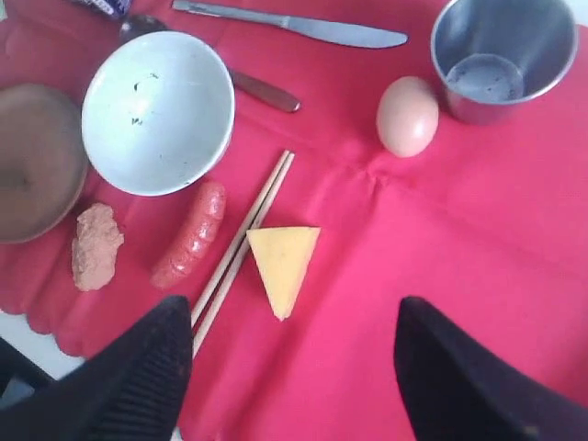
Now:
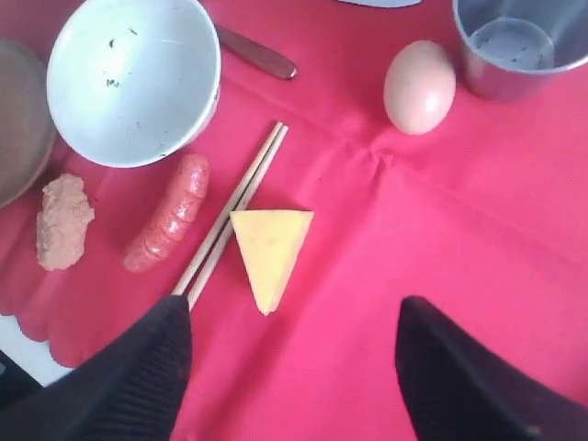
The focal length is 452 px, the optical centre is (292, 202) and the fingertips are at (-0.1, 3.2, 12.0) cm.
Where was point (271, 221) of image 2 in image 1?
[283, 236]
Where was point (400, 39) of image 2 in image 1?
[389, 75]
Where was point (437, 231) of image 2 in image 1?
[430, 240]
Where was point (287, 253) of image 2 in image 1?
[298, 264]
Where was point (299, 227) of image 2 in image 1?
[308, 241]
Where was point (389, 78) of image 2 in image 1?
[381, 109]
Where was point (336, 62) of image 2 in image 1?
[335, 96]
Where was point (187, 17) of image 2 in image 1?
[204, 64]
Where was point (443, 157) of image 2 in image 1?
[431, 176]
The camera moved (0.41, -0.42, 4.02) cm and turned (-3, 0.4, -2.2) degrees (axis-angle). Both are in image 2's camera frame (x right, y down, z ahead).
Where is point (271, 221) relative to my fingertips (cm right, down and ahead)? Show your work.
Match in image 1: (283, 236)
Lens distortion: small
Without the rotation = (283, 236) rotated by (3, -0.4, 2.2) degrees = (279, 212)
Disparity in y = 212 - 221 = -9 px, too small to triangulate
Depth ~ 28.8 cm
Right of the camera = (x - centre x) * depth / focal length = (271 - 292) * 28.8 / 452 = -1.3 cm
Down from the camera = (y - centre y) * depth / focal length = (221 - 202) * 28.8 / 452 = 1.2 cm
From the fingertips = (right, down, depth) - fingertips = (-1.3, 1.2, 28.8) - (-0.1, 3.2, 12.0) = (-1.2, -2.0, 16.8) cm
Between the fingers? no
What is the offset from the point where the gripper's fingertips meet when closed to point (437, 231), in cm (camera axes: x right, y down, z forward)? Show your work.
Match in image 1: (430, 240)
Lens distortion: small
Without the rotation = (430, 240) rotated by (3, -0.4, 2.2) degrees = (425, 221)
Disparity in x = 425 - 437 = -12 px
Pixels from centre = 425 - 292 = 133 px
Depth = (focal length * move right - pixels from centre * move ahead) / disparity = (452 * 0.41 - 133 * 4.02) / (-12) = (185.32 - 534.66) / (-12) = -349.34 / (-12) = 29.1 cm
Right of the camera = (x - centre x) * depth / focal length = (437 - 292) * 29.1 / 452 = 9.3 cm
Down from the camera = (y - centre y) * depth / focal length = (231 - 202) * 29.1 / 452 = 1.9 cm
From the fingertips = (right, down, depth) - fingertips = (9.3, 1.9, 29.1) - (-0.1, 3.2, 12.0) = (9.4, -1.3, 17.1) cm
Between the fingers? no
